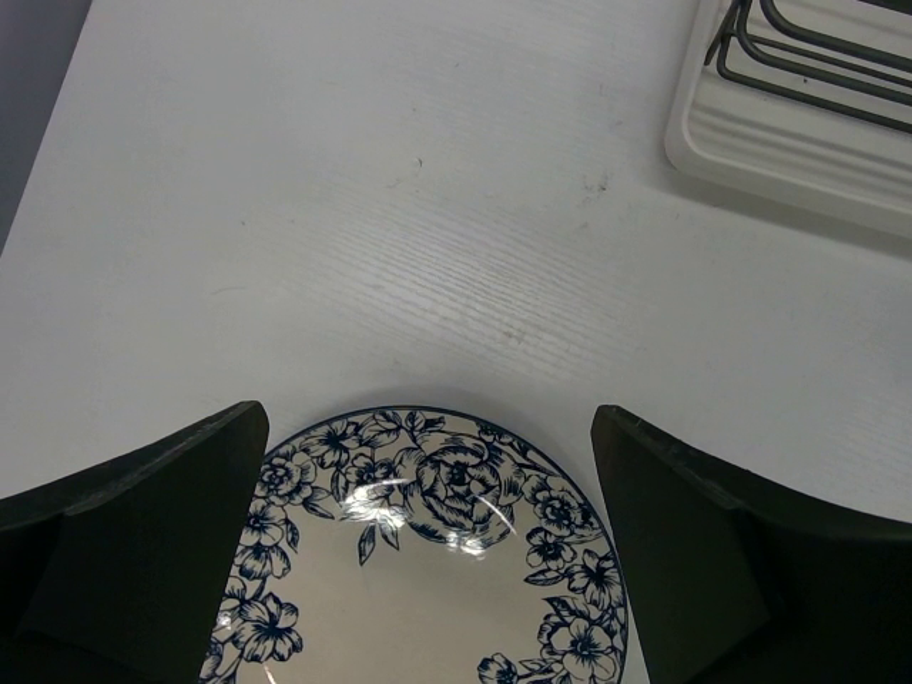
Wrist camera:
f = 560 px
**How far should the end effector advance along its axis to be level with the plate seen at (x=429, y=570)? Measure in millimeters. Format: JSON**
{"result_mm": 12}

